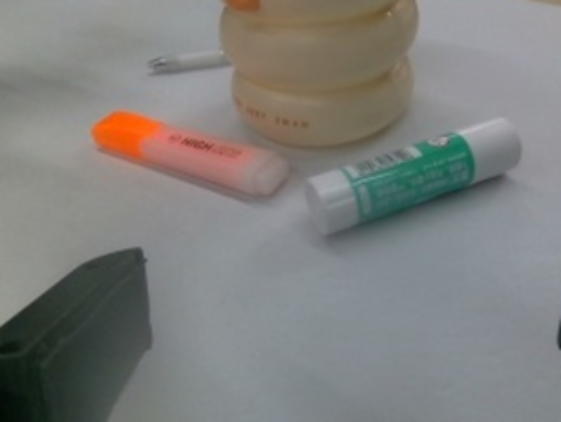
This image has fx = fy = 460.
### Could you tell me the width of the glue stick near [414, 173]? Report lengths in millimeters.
24

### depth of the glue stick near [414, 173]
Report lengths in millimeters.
189

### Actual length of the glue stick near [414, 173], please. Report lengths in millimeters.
96

